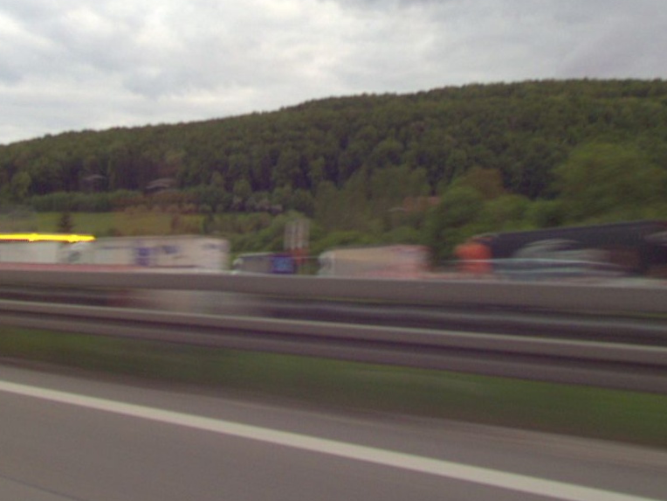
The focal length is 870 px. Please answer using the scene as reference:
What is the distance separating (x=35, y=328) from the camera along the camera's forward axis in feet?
34.4

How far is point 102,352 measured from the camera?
11.3m

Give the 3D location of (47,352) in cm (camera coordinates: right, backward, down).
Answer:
(-387, -1148, 134)

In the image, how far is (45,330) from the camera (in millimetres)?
10345

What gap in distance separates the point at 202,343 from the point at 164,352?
2397mm

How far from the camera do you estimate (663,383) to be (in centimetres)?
615

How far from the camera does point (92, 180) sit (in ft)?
171

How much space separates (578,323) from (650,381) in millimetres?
3751

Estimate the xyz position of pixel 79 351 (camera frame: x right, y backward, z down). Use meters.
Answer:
(-3.32, -11.11, 1.27)

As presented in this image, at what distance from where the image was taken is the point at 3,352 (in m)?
11.9

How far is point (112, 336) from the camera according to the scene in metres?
9.60

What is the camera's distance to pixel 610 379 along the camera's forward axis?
20.9 ft

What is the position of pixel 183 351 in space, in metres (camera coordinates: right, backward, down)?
(-1.92, -10.97, 1.24)

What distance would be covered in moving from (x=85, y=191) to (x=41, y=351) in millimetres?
42290

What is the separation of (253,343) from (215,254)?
57886mm

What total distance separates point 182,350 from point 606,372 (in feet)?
18.9

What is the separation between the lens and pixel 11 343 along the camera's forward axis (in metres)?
12.2
